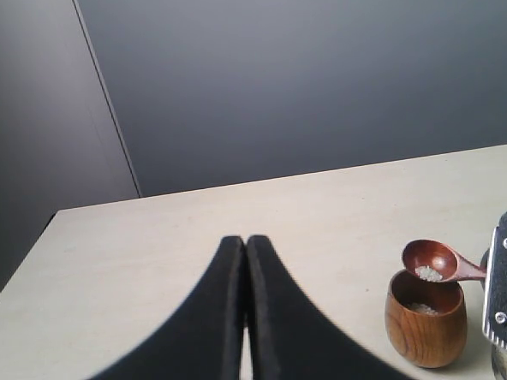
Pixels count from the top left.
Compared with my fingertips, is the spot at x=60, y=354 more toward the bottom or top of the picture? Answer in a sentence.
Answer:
The spot at x=60, y=354 is closer to the bottom edge than the fingertips.
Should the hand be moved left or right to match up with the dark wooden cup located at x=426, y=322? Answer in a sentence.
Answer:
In this image, the dark wooden cup located at x=426, y=322 sits on the gripper's right.
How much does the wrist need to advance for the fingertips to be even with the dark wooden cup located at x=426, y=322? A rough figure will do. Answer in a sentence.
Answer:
Projected onto the approach axis, the distance from the fingertips to the dark wooden cup located at x=426, y=322 comes to 0.20 m.
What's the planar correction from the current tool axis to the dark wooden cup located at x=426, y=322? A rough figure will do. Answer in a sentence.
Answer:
It's 0.16 m to the right and 0.20 m down in the gripper's frame.
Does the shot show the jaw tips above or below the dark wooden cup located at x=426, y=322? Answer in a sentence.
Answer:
In the shot, the jaw tips are above the dark wooden cup located at x=426, y=322.
